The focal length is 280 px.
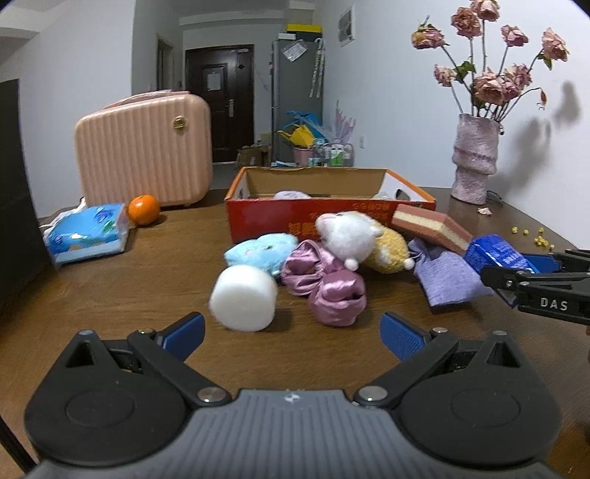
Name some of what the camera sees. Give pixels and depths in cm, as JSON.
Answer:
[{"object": "grey fridge", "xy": [297, 99], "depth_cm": 276.3}, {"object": "white roll", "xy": [244, 297], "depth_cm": 23.5}]

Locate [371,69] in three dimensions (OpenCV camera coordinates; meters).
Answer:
(0.531, -1.212, 1.555)

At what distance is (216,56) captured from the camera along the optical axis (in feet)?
12.183

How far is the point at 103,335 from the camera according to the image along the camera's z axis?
23.0 centimetres

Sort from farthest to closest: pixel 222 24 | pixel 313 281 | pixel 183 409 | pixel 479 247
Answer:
pixel 222 24, pixel 313 281, pixel 479 247, pixel 183 409

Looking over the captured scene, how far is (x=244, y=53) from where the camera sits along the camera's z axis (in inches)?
148.53

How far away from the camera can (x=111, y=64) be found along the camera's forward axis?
5.899ft

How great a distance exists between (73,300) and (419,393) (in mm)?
387

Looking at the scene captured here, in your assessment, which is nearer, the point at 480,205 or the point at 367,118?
the point at 480,205

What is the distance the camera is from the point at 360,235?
10.18 inches

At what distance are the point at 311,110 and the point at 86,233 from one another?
2982 millimetres

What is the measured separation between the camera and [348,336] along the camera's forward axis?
252 millimetres

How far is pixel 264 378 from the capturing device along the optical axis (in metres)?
0.208

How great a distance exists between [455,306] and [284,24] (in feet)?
15.539

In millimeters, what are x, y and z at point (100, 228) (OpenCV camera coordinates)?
(-300, -28, 352)

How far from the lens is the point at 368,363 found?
8.70 inches

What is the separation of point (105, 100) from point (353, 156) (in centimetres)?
244.9

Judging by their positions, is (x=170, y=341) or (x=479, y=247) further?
(x=479, y=247)
